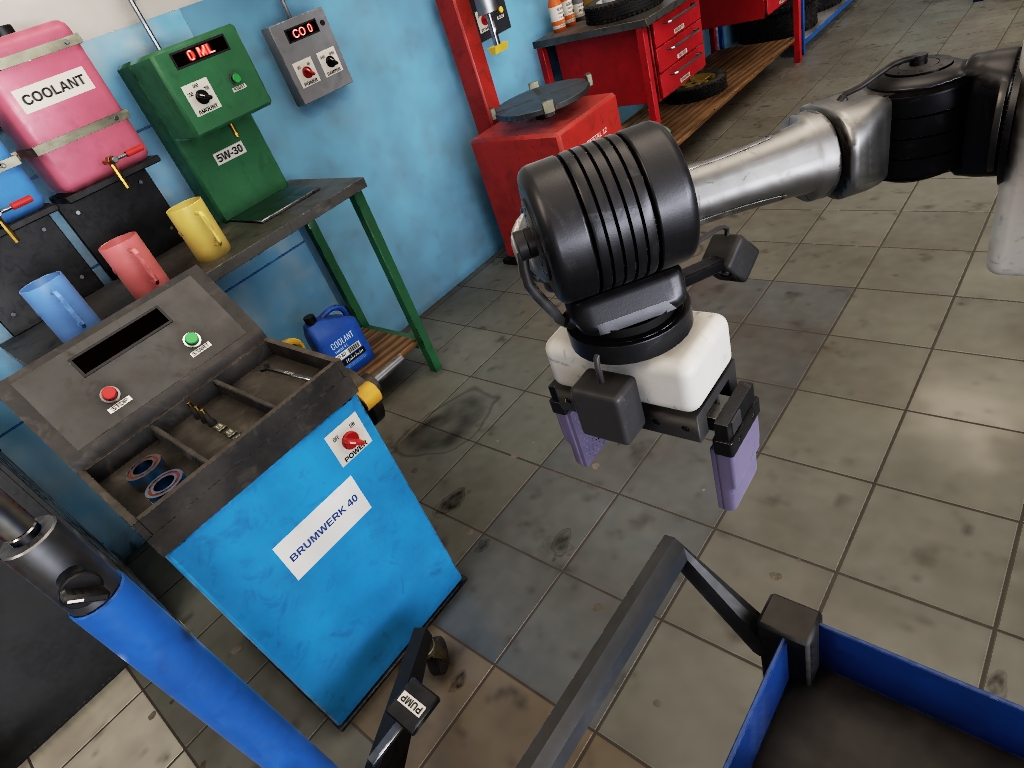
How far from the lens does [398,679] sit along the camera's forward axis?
1366 millimetres

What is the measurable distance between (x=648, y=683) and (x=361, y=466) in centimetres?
80.8

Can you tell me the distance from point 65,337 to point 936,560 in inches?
88.92

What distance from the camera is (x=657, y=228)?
0.286 metres

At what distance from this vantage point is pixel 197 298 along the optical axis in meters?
1.448

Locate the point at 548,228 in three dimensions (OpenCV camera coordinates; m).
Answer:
(0.016, -0.070, 0.278)

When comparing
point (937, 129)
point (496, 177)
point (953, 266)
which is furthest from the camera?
point (496, 177)

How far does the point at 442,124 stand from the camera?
118.46 inches

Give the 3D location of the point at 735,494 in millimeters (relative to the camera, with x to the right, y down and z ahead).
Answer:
(132, 65, 365)

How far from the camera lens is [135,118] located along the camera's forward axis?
6.744 ft

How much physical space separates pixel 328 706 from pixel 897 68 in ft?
5.247

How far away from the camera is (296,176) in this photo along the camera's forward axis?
2.509 m

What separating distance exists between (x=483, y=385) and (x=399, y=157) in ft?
3.913

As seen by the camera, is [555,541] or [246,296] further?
[246,296]

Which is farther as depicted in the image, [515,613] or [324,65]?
[324,65]

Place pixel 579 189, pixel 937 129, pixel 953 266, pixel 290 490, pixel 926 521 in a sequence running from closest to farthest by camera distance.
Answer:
pixel 579 189 < pixel 937 129 < pixel 290 490 < pixel 926 521 < pixel 953 266

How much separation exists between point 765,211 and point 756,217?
0.063 meters

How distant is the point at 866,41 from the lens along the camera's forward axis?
4400 millimetres

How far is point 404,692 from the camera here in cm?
122.0

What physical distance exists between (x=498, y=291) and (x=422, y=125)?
85.6 cm

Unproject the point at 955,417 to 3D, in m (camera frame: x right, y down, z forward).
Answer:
(1.215, 0.092, 1.692)

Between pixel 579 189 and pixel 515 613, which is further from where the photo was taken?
pixel 515 613

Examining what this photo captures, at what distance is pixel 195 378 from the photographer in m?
1.389
